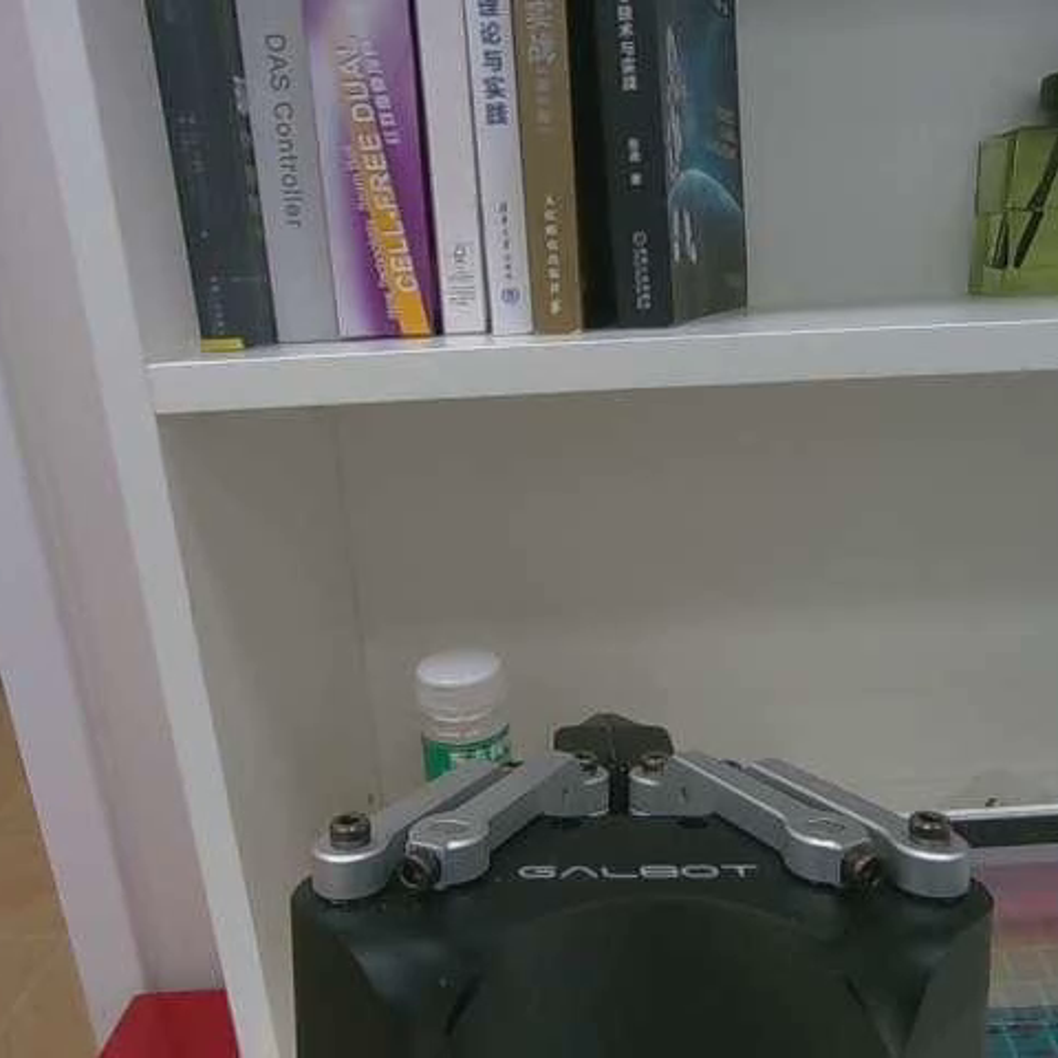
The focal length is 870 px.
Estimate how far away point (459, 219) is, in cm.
35.5
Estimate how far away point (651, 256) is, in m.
0.347
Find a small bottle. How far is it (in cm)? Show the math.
Location: (461, 688)
Opposite edges: (423, 716), (500, 708)
Apparent size = sqrt((500 - 423)**2 + (716 - 708)**2) = 77 px
Actual size ~ 3.4 cm
Distance = focal length * actual size / apparent size = 870 * 3.4 / 77 = 38.4 cm
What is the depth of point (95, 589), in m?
0.597
